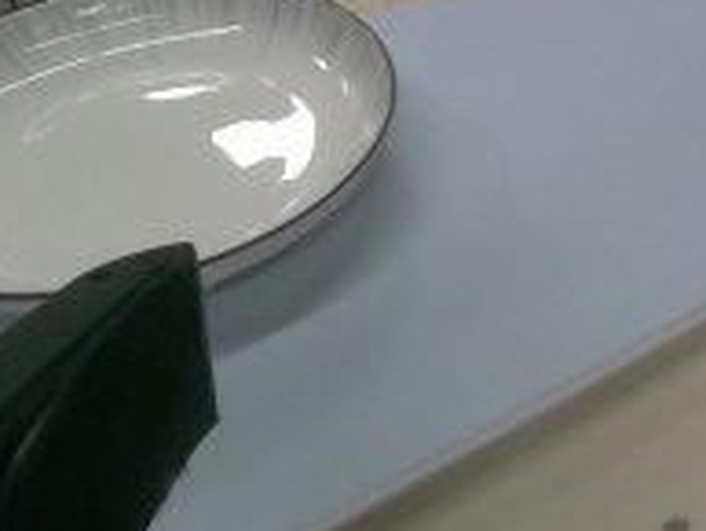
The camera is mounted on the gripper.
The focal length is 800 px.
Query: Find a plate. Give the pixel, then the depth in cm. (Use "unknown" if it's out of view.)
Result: (93, 126), 32.0 cm
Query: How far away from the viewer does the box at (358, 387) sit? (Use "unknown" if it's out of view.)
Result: unknown
